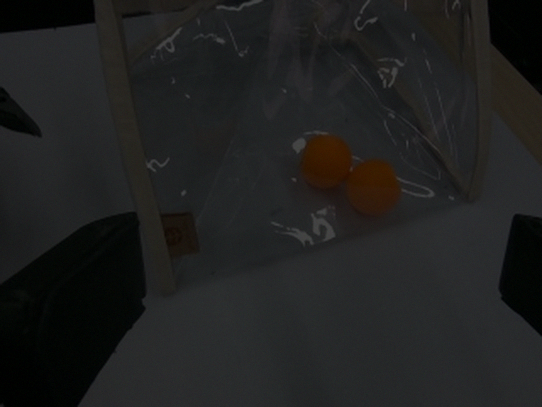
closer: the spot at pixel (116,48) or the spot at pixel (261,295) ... The spot at pixel (116,48).
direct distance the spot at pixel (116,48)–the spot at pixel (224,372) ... 0.180 m.
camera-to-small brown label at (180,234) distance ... 0.216 m.
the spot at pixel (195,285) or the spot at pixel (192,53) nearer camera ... The spot at pixel (195,285).
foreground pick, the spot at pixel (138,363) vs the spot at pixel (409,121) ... The spot at pixel (138,363).
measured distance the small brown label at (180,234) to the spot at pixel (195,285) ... 0.045 m.
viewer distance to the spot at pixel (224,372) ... 0.218 m.
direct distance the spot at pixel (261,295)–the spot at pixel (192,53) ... 0.238 m.
